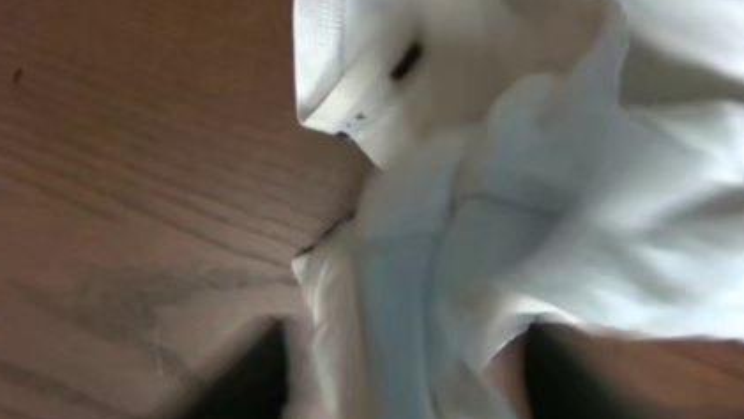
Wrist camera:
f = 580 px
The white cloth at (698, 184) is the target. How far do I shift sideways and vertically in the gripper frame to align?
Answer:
Shift 4.7 inches right and 1.9 inches down.
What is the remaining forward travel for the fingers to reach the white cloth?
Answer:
Looks like 5.2 inches.
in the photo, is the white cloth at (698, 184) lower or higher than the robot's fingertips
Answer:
In the photo, the white cloth at (698, 184) appears higher than the robot's fingertips.
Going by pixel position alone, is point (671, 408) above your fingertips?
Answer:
No.
